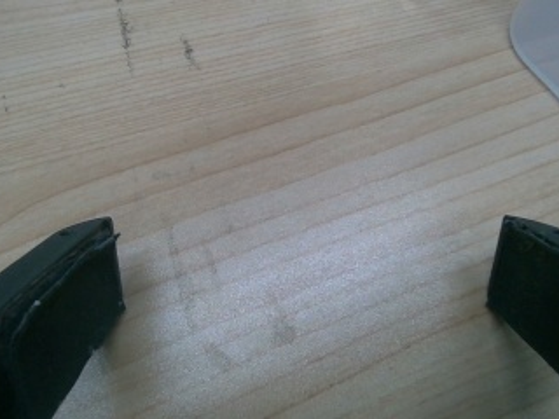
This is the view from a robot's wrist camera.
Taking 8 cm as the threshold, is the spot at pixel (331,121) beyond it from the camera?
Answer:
Yep.
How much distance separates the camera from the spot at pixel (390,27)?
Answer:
About 14 cm.
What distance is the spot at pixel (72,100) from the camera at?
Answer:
About 12 cm.
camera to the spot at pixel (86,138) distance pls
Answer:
About 12 cm.
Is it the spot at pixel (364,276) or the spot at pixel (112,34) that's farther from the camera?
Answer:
The spot at pixel (112,34).
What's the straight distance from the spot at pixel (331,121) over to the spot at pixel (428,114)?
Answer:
About 3 cm.
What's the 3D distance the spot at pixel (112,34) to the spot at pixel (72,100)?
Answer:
About 3 cm.
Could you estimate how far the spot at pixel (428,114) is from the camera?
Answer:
About 13 cm.
